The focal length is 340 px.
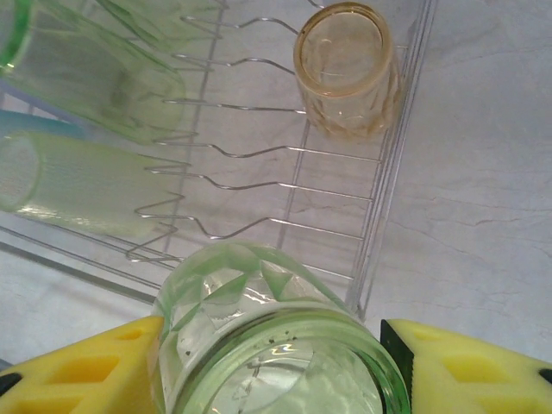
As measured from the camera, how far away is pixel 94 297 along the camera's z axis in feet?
1.240

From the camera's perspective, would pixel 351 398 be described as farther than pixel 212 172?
No

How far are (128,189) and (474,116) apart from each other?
269 millimetres

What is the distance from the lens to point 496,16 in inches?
10.09

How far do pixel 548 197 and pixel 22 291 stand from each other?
55.2 centimetres

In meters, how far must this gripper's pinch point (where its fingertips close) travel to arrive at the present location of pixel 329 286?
0.200

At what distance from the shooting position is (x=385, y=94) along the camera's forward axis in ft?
0.673

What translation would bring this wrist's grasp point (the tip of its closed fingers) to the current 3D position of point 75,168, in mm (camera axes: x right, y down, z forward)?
(-132, -61, 131)

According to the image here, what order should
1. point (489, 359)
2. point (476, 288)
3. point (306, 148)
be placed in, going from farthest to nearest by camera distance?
1. point (306, 148)
2. point (476, 288)
3. point (489, 359)

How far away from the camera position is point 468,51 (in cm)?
26.1

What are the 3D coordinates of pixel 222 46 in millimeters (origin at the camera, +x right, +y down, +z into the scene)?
(-51, -165, 343)

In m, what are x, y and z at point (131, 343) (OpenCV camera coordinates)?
(-0.031, 0.030, 0.075)

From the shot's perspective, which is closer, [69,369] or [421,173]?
[69,369]

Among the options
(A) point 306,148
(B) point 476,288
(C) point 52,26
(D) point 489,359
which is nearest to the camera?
(D) point 489,359

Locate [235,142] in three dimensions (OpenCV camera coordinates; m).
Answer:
(-0.036, -0.063, 0.329)

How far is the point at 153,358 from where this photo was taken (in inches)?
3.07

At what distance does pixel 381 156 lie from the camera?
278 mm

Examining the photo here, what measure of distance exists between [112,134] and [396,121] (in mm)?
300

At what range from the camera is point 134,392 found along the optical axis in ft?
0.222

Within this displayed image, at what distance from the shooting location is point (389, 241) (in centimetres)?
27.1

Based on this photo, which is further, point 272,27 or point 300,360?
point 272,27

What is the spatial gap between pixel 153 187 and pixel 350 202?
178 mm

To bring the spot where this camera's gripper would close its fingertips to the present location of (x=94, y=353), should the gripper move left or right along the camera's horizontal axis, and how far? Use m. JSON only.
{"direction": "left", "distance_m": 0.039}

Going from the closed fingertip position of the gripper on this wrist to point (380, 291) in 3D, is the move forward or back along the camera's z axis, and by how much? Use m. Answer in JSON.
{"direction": "forward", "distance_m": 0.177}

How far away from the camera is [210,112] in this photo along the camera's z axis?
13.48 inches

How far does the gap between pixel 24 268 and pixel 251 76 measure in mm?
369

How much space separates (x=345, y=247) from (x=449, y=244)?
79 millimetres
